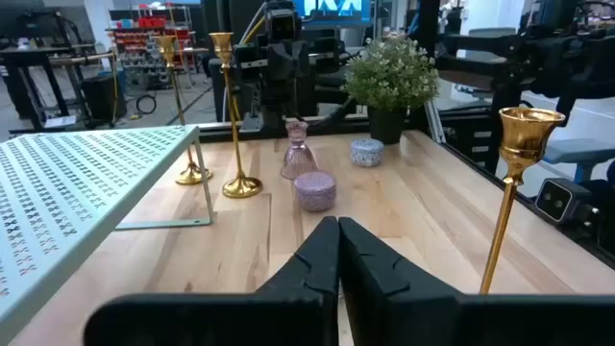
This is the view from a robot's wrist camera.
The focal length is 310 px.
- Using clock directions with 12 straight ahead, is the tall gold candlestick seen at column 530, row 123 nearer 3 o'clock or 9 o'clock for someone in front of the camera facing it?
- 9 o'clock.
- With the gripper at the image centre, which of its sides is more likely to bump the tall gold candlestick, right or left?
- Right.
